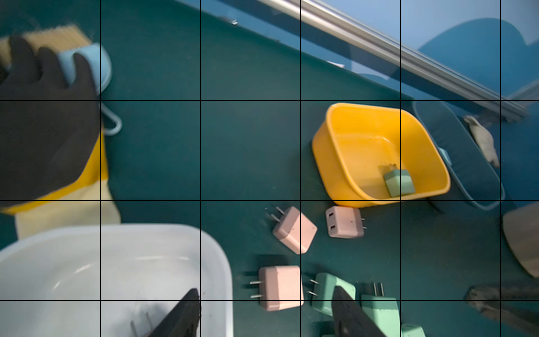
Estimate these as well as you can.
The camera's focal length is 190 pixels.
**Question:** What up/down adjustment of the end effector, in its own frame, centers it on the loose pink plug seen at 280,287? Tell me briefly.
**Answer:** 101 millimetres down relative to the gripper axis.

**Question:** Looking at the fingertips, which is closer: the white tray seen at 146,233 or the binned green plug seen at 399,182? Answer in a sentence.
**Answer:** It's the white tray that's closer.

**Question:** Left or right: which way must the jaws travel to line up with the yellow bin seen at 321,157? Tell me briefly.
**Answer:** Right, I think.

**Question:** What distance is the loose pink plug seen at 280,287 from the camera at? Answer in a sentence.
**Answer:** It's 202 millimetres away.

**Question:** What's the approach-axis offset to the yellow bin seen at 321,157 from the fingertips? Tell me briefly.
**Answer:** 211 millimetres from the fingertips.

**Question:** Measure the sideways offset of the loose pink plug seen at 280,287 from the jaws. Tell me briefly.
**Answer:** 15 millimetres to the right.

